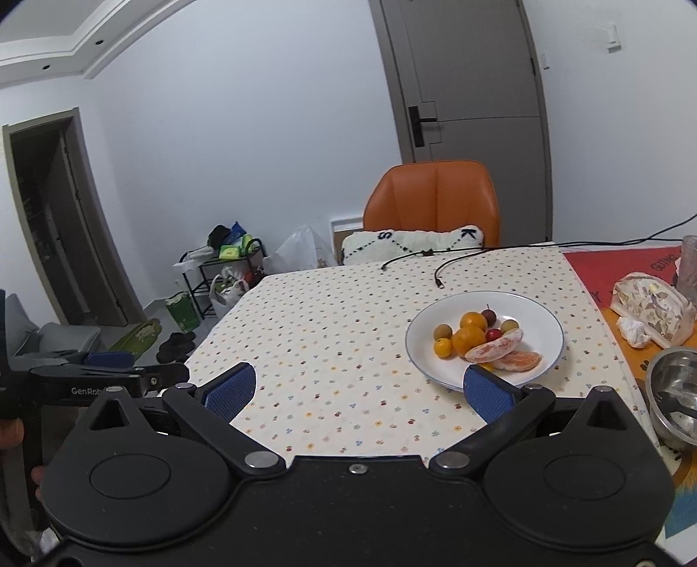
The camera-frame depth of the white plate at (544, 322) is 38.0cm.
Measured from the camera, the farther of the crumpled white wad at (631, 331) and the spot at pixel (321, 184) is the spot at pixel (321, 184).
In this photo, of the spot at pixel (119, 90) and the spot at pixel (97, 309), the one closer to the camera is the spot at pixel (119, 90).
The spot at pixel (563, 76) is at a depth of 105.5cm.
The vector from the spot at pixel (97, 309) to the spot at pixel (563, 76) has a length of 404.0cm.
